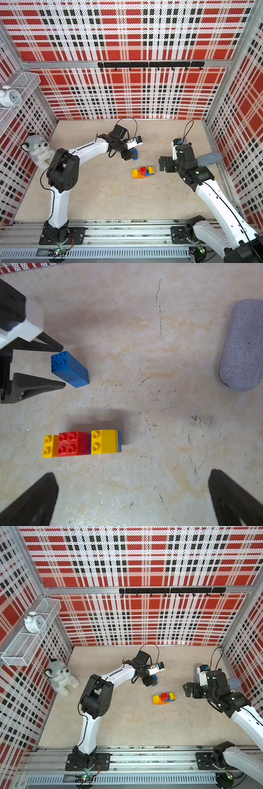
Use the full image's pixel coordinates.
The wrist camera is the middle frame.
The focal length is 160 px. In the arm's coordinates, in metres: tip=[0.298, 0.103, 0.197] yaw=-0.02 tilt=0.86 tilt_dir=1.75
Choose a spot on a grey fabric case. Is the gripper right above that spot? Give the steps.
Grey fabric case: at (245, 344)
Where the gripper would land: (157, 470)
Gap right in the image ≈ 0.152 m
Gap up in the image ≈ 0.178 m
Image right, in the arm's axes = (cos(yaw), sin(yaw)) = (cos(-0.02), sin(-0.02)) = (1.000, -0.020)
Image up, in the arm's axes = (-sin(yaw), cos(yaw)) = (0.020, 1.000)
Move = gap right * image right + gap up * image up = 0.152 * (1.000, -0.020) + 0.178 * (0.020, 1.000) = (0.156, 0.175) m
Goal = tip + move = (0.298, 0.103) + (0.156, 0.175) = (0.454, 0.278) m
Length of the move = sqrt(0.156^2 + 0.175^2) = 0.234 m
Lined up (within 0.02 m)? 0.234 >= 0.02, so no
